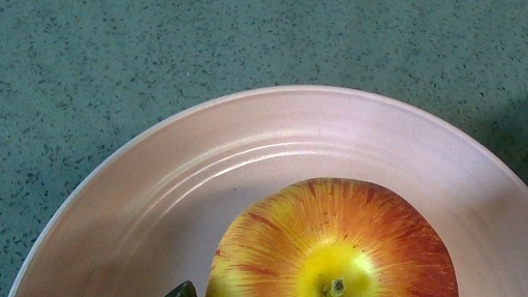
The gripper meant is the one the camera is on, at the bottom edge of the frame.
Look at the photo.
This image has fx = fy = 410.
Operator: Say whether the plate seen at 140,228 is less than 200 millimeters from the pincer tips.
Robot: Yes.
